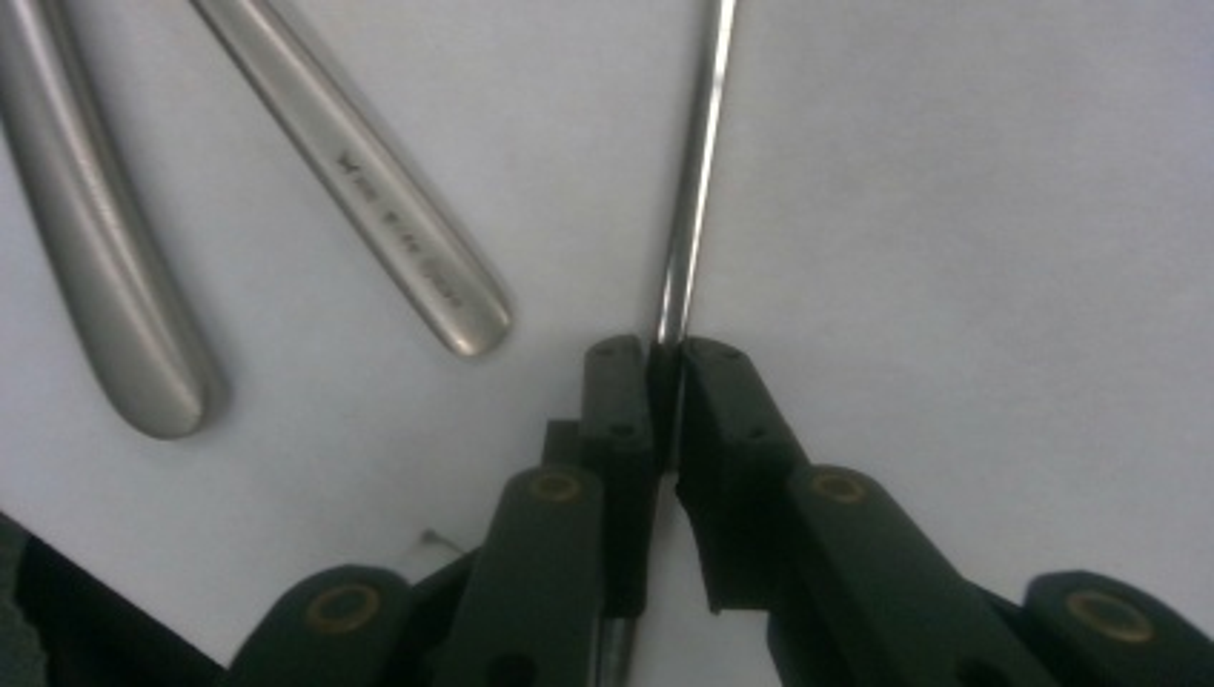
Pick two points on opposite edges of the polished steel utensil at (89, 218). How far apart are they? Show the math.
Physical size ≈ 1.5 cm
Opposite edges: (44, 238), (133, 200)
Size in pixels = √((133 - 44)² + (238 - 200)²) = 97 px
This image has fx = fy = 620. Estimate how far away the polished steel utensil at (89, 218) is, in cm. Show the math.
Distance = focal length · physical size / size in pixels = 620 · 1.5 / 97 = 9.6 cm
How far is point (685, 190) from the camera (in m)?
0.105
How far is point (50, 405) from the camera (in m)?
0.106
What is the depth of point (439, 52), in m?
0.100
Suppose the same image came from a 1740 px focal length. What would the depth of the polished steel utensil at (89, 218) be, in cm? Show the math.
Distance = focal length · physical size / size in pixels = 1740 · 1.5 / 97 = 26.9 cm
